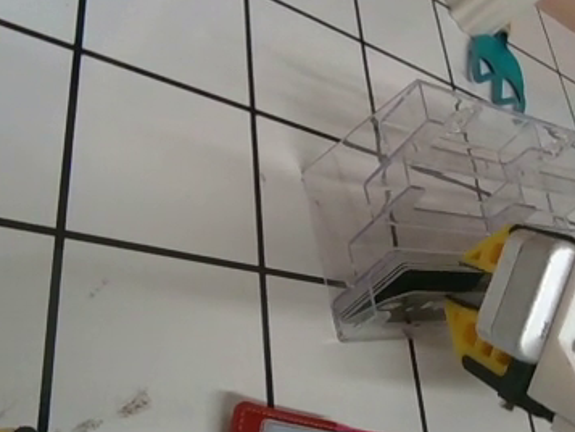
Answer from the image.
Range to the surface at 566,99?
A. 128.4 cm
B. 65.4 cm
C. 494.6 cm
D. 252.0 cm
B. 65.4 cm
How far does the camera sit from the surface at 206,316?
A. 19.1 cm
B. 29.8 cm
B. 29.8 cm
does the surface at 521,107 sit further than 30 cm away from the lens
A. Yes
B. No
A. Yes
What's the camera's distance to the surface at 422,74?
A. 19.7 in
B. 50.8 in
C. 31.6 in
A. 19.7 in
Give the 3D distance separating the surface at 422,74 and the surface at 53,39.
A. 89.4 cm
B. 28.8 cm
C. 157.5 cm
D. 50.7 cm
B. 28.8 cm
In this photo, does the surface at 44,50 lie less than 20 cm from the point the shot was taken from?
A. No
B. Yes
A. No
